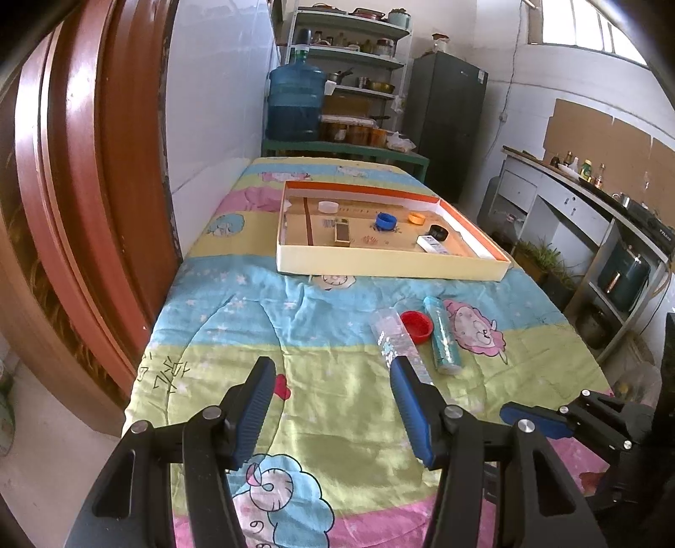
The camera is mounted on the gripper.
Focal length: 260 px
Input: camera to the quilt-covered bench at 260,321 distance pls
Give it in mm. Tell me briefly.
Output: Depth: 207 mm.
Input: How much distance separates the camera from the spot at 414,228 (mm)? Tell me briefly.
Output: I'd say 385 mm.
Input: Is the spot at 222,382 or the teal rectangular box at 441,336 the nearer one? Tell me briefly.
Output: the spot at 222,382
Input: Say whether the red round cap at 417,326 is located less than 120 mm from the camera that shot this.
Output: no
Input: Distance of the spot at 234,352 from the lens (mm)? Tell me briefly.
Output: Roughly 179 mm from the viewpoint.
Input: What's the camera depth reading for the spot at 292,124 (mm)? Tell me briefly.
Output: I'd say 991 mm.
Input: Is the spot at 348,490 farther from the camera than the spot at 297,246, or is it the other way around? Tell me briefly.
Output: My answer is the spot at 297,246.
